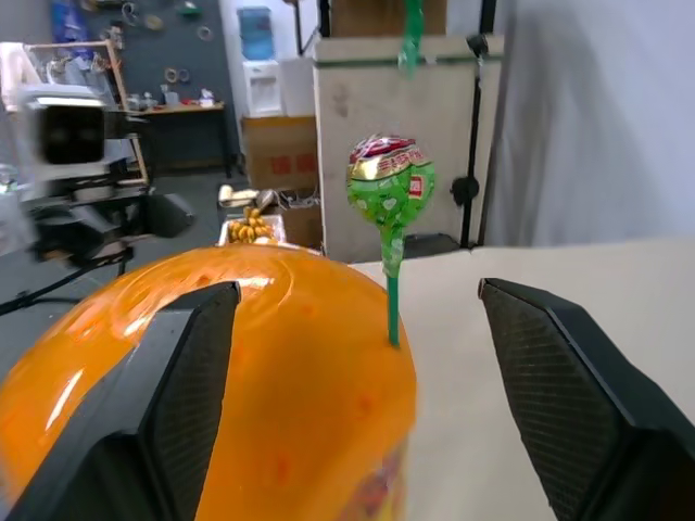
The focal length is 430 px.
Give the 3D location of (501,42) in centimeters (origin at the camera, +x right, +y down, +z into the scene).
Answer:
(33.5, -45.8, 89.6)

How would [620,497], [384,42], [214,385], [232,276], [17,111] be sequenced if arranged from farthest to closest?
[384,42] → [17,111] → [232,276] → [214,385] → [620,497]

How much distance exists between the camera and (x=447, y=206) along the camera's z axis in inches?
41.34

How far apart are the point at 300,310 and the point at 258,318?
0.047ft

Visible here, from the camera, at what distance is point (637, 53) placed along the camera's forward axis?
82.0cm

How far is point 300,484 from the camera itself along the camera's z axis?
4.37 inches

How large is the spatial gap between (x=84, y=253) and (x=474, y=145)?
88.2cm

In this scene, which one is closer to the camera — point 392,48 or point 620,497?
point 620,497

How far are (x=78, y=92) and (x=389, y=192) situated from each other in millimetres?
253

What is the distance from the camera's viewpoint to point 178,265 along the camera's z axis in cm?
17.6

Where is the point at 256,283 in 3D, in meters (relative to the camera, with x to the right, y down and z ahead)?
(-0.031, 0.009, 0.154)

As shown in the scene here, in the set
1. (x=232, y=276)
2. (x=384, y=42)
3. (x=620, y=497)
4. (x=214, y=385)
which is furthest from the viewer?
(x=384, y=42)

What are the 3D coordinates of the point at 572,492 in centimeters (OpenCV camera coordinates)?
(3.6, 3.7, 6.7)

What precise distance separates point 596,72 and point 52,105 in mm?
1016

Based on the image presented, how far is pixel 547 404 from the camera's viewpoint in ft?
0.246

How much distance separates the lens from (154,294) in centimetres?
15.8

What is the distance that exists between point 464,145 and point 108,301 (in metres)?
0.946

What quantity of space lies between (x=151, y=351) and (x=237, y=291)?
38 millimetres

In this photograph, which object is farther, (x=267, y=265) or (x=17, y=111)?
(x=17, y=111)

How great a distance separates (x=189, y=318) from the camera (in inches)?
2.98

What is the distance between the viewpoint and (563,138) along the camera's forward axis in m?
1.023

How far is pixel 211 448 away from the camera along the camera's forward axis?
8.1 centimetres

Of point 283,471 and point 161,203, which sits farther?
point 161,203
